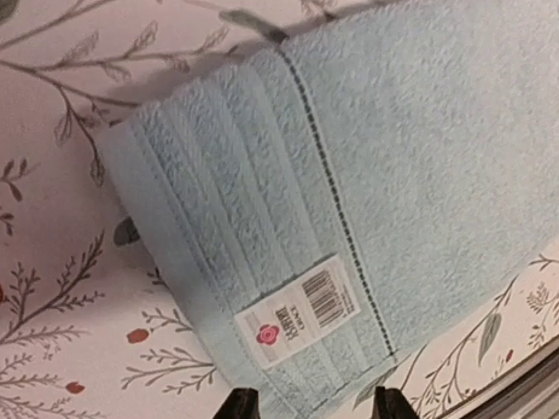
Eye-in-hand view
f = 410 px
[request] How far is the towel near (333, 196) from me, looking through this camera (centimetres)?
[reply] 16.7 cm.
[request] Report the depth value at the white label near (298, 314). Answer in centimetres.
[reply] 16.7 cm.
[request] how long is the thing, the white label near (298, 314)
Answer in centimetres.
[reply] 5.0 cm.
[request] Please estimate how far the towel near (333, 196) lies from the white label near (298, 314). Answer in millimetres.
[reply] 51 mm.
